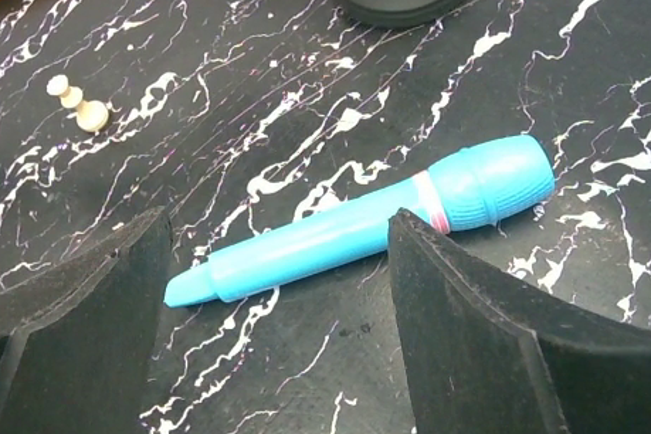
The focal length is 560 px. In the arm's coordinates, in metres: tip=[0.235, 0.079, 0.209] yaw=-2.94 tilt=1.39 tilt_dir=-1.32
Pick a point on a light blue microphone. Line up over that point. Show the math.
Light blue microphone: pixel (368, 221)
Spot straight below the gripper: (371, 350)
Offset right in the picture ≈ 0.007 m
Offset up in the picture ≈ 0.063 m
Picture right, in the arm's axes = (cos(yaw), sin(yaw)) = (cos(-2.94), sin(-2.94)) = (-0.980, -0.200)
Picture up, in the arm's axes = (-sin(yaw), cos(yaw)) = (0.200, -0.980)
Move = offset right · picture right + offset up · picture up = 0.007 · (-0.980, -0.200) + 0.063 · (0.200, -0.980) = (0.006, -0.063) m
Target = tip + move = (0.235, 0.079) + (0.006, -0.063) = (0.241, 0.016) m
Distance to move = √(0.006² + (-0.063)²) = 0.063 m
Lined up before the move (within 0.02 m)? 0.063 ≥ 0.02, so no
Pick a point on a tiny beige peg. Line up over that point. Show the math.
Tiny beige peg: pixel (77, 104)
Spot straight below the gripper: (371, 350)
Offset right in the picture ≈ -0.205 m
Offset up in the picture ≈ 0.181 m
Picture right, in the arm's axes = (cos(yaw), sin(yaw)) = (cos(-2.94), sin(-2.94)) = (-0.980, -0.200)
Picture up, in the arm's axes = (-sin(yaw), cos(yaw)) = (0.200, -0.980)
Move = offset right · picture right + offset up · picture up = -0.205 · (-0.980, -0.200) + 0.181 · (0.200, -0.980) = (0.237, -0.136) m
Target = tip + move = (0.235, 0.079) + (0.237, -0.136) = (0.472, -0.057) m
Distance to move = √(0.237² + (-0.136)²) = 0.273 m
Lined up before the move (within 0.02 m)? 0.273 ≥ 0.02, so no
